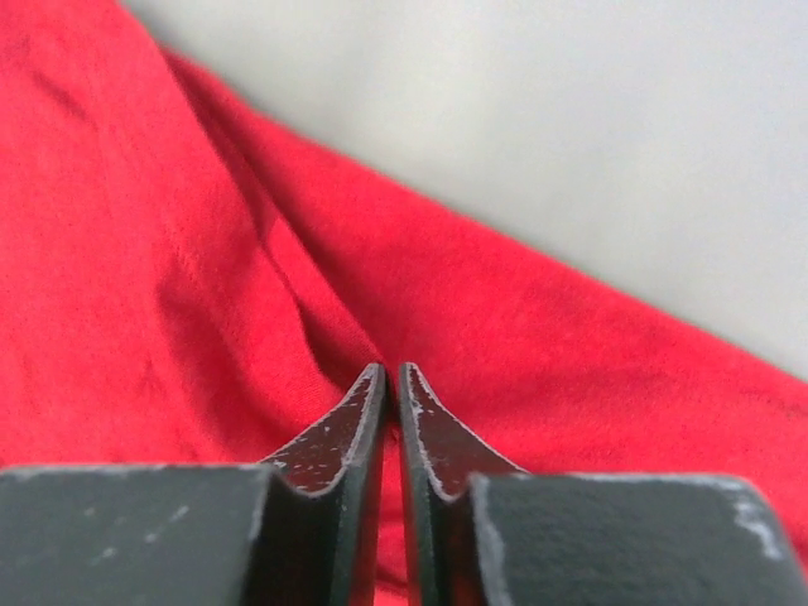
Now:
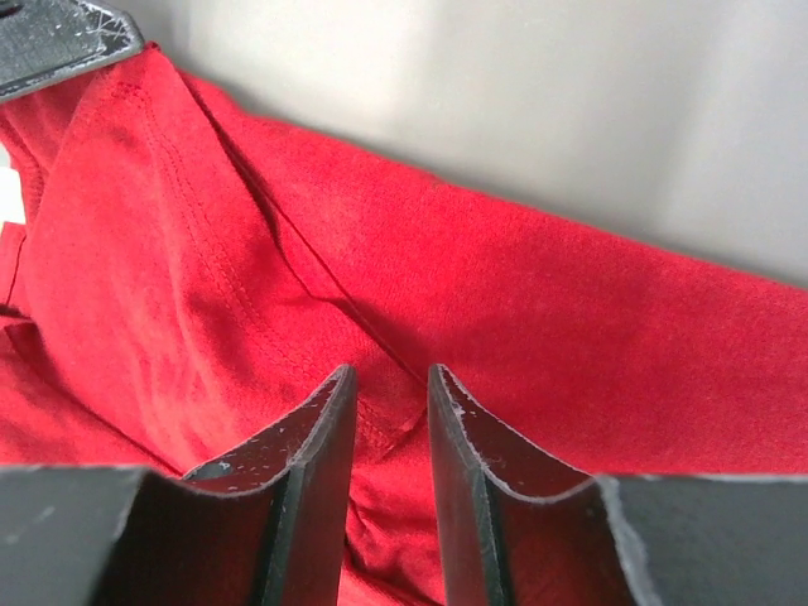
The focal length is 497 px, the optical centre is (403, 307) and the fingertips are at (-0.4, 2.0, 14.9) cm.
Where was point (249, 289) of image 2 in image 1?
[229, 289]
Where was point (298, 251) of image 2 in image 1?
[289, 248]
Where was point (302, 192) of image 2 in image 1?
[308, 194]
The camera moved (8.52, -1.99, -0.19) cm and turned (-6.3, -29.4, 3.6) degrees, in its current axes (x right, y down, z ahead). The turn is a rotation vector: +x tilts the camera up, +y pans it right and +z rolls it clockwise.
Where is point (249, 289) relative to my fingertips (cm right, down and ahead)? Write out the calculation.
In image 1: (229, 289)
Lens distortion: small
Without the rotation = (229, 289) rotated by (6.3, 29.4, -3.6) degrees = (489, 237)
Parallax in x = 489 - 249 = 240 px
Pixels from centre = 489 - 403 = 86 px
Depth = (focal length · move right - pixels from centre · move ahead) / parallax = (497 · 8.52 - 86 · (-0.19)) / 240 = (4234.44 - (-16.34)) / 240 = 4250.78 / 240 = 17.7 cm
Right of the camera = (x - centre x) · depth / focal length = (249 - 403) · 17.7 / 497 = -5.5 cm
Down from the camera = (y - centre y) · depth / focal length = (289 - 307) · 17.7 / 497 = -0.6 cm
From the fingertips = (right, down, depth) - fingertips = (-5.5, -0.6, 17.7) - (-0.4, 2.0, 14.9) = (-5.1, -2.6, 2.8) cm
Between the fingers? no
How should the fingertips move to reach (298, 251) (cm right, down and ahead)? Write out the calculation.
In image 1: (289, 248)
Lens distortion: small
Without the rotation = (289, 248) rotated by (6.3, 29.4, -3.6) degrees = (545, 188)
Parallax in x = 545 - 298 = 247 px
Pixels from centre = 545 - 403 = 142 px
Depth = (focal length · move right - pixels from centre · move ahead) / parallax = (497 · 8.52 - 142 · (-0.19)) / 247 = (4234.44 - (-26.98)) / 247 = 4261.42 / 247 = 17.3 cm
Right of the camera = (x - centre x) · depth / focal length = (298 - 403) · 17.3 / 497 = -3.7 cm
Down from the camera = (y - centre y) · depth / focal length = (251 - 307) · 17.3 / 497 = -1.9 cm
From the fingertips = (right, down, depth) - fingertips = (-3.7, -1.9, 17.3) - (-0.4, 2.0, 14.9) = (-3.3, -3.9, 2.4) cm
Between the fingers? no
